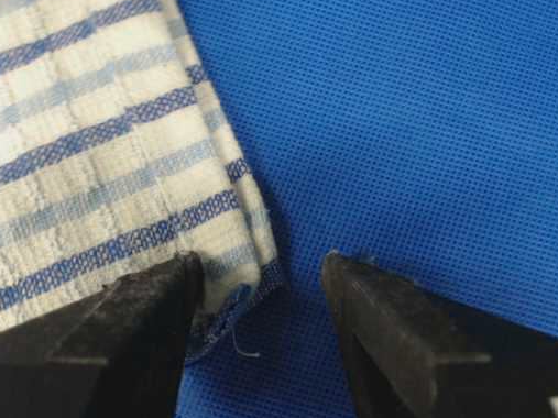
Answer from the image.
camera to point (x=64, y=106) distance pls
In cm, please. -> That's 16.3 centimetres.
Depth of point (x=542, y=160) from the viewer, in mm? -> Somewhere near 176 millimetres.
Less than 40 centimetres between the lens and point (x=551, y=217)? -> Yes.
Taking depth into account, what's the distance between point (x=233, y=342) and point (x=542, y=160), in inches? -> Just about 3.4 inches.
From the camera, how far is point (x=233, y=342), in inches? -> The camera is 6.3 inches from point (x=233, y=342).
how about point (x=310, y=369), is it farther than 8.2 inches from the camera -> No.
